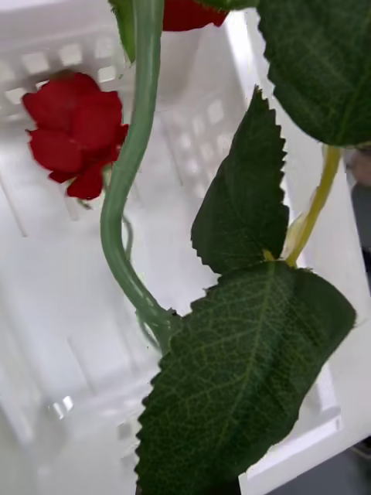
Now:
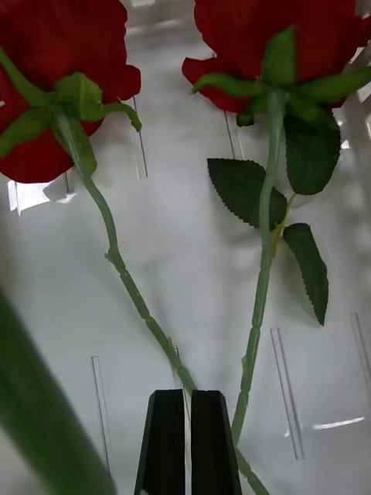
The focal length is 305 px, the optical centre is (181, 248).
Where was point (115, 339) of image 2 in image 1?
[81, 322]
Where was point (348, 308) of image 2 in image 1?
[210, 278]
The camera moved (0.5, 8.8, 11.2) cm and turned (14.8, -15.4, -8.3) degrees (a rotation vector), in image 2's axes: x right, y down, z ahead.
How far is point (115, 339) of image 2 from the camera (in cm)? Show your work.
In image 1: (81, 322)
Lens distortion: small
Corrected for the turn = (81, 322) rotated by (-14.8, 15.4, 8.3) degrees = (146, 396)
Disparity in y = 396 − 339 = 57 px
Pixels from centre = 396 − 248 = 148 px
Depth = (focal length × move down − pixels from centre × move ahead) ÷ disparity = (305 × 8.8 − 148 × 11.2) ÷ 57 = (2684 − 1657.6) ÷ 57 = 1026.4 ÷ 57 = 18.0 cm
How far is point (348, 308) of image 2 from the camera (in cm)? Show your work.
In image 1: (210, 278)
Lens distortion: small
Corrected for the turn = (210, 278) rotated by (-14.8, 15.4, 8.3) degrees = (291, 378)
Disparity in y = 378 − 308 = 70 px
Pixels from centre = 378 − 248 = 130 px
Depth = (focal length × move down − pixels from centre × move ahead) ÷ disparity = (305 × 8.8 − 130 × 11.2) ÷ 70 = (2684 − 1456) ÷ 70 = 1228 ÷ 70 = 17.5 cm
